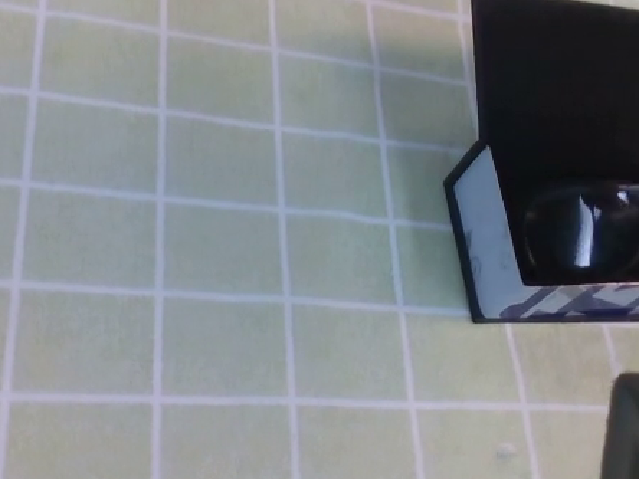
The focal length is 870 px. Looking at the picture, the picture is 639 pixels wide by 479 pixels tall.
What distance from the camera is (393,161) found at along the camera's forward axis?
375 millimetres

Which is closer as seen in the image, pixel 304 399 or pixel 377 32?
pixel 304 399

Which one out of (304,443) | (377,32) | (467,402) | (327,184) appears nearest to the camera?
(304,443)

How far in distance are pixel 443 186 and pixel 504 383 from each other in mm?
90

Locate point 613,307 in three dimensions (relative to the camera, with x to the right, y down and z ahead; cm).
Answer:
(12.0, 2.8, 35.2)

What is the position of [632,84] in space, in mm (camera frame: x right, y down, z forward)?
(133, -66, 368)

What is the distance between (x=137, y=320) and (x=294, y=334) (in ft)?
0.19

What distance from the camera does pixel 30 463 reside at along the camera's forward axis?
0.917 ft

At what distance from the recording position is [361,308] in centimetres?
33.7

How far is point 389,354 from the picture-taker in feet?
1.08

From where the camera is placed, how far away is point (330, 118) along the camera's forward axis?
1.236 ft

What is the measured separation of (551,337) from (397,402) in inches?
3.02

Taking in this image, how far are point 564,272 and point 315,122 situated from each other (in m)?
0.12

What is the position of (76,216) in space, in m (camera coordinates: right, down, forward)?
(-0.089, -0.008, 0.324)

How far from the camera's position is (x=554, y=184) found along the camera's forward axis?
342 millimetres

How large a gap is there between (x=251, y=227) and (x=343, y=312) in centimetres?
4.9

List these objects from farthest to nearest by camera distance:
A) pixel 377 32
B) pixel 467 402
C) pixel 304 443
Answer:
pixel 377 32, pixel 467 402, pixel 304 443

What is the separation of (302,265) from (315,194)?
3.4 cm

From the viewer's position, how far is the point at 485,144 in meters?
0.35

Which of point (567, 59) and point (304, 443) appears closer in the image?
point (304, 443)

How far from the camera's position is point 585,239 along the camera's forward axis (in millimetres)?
336

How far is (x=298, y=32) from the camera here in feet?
1.30

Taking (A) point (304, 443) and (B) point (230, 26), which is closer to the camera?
(A) point (304, 443)
